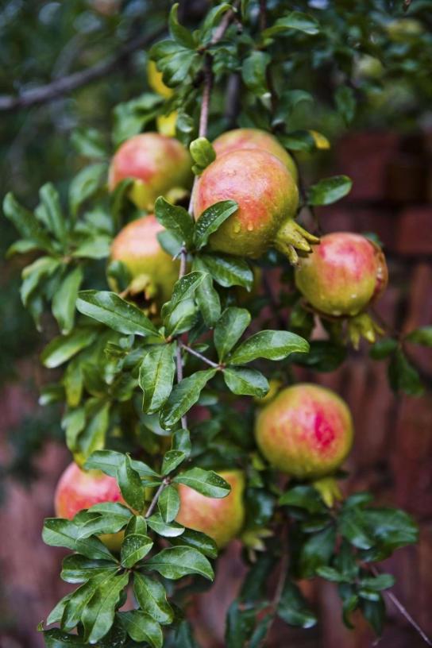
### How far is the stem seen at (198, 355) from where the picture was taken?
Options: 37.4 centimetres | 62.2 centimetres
62.2 centimetres

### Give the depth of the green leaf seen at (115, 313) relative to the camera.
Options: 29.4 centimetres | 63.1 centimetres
63.1 centimetres

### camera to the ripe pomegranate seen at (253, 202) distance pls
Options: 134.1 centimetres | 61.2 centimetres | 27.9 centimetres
61.2 centimetres

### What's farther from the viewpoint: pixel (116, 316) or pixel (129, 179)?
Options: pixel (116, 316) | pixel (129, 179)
pixel (129, 179)

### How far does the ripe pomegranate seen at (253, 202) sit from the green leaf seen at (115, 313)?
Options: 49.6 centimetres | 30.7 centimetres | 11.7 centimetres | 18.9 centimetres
11.7 centimetres

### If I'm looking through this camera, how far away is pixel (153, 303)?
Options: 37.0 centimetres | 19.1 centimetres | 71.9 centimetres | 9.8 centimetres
71.9 centimetres

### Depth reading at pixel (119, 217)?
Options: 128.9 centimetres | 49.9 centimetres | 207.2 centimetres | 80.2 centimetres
80.2 centimetres

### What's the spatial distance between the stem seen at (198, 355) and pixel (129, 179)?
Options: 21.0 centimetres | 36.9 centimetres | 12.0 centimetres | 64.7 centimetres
21.0 centimetres

